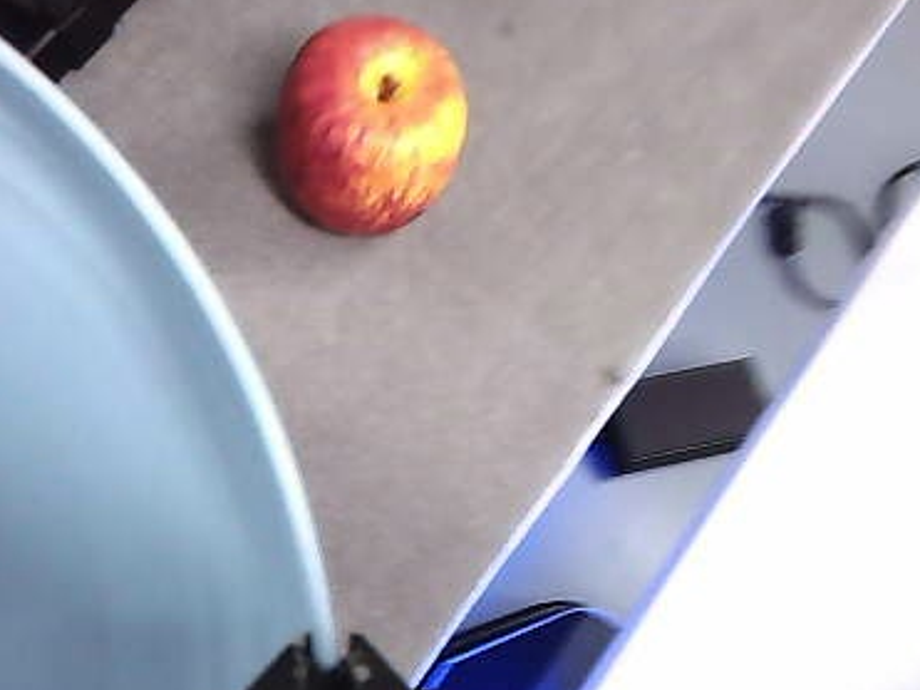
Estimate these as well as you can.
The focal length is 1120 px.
the apple, width 6.7 centimetres
